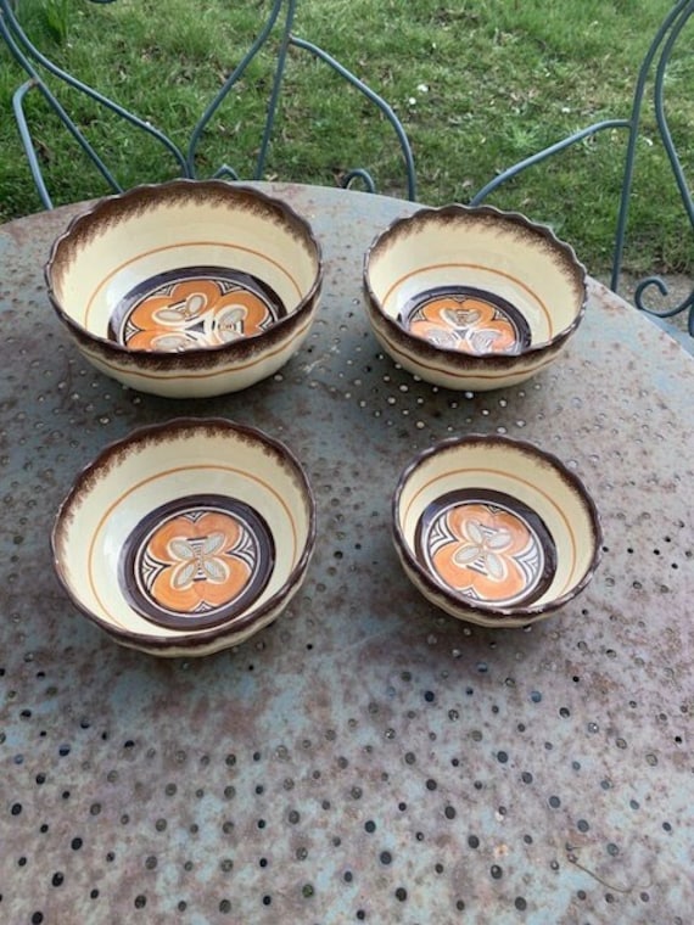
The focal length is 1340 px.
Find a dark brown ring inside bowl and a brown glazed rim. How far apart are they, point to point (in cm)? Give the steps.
Dark brown ring inside bowl: at (194, 309), depth ≈ 111.3 cm
Brown glazed rim: at (168, 192), depth ≈ 110.7 cm
Gap across the image ≈ 9.8 cm
Depth gap = 111.3 - 110.7 = 0.6 cm
Total distance = √(gap across the image² + depth gap²) = √(9.8² + 0.6²) = 9.8 cm
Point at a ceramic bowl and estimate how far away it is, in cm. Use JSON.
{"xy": [186, 285], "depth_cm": 112.8}
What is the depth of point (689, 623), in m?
0.968
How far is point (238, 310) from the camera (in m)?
1.112
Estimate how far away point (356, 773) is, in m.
0.896
